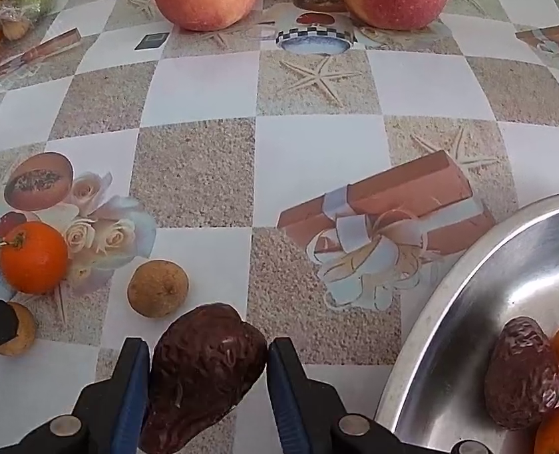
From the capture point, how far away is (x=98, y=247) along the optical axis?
18.9 cm

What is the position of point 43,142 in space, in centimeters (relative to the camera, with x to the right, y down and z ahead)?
(-14.7, -5.6, 22.4)

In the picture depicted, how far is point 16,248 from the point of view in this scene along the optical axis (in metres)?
0.16

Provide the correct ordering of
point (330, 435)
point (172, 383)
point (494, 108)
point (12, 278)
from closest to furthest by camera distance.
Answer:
point (330, 435)
point (172, 383)
point (12, 278)
point (494, 108)

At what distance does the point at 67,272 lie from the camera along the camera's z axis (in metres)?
0.18

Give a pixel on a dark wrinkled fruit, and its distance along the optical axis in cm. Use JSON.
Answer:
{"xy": [198, 385], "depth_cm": 10.8}

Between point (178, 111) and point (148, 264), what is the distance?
0.10 m

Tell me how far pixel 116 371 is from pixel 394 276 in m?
0.12

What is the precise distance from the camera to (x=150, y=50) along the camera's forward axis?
0.25m

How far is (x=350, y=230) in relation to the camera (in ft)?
0.60

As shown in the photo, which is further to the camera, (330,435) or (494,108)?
(494,108)

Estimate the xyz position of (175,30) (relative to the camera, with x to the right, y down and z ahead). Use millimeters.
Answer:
(-71, -146, 269)

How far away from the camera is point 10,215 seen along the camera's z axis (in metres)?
0.20

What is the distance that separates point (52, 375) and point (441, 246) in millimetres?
189

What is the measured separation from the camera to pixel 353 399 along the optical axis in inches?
5.94

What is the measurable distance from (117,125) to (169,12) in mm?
90

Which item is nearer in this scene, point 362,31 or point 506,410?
point 506,410

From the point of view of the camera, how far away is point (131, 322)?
0.17 m
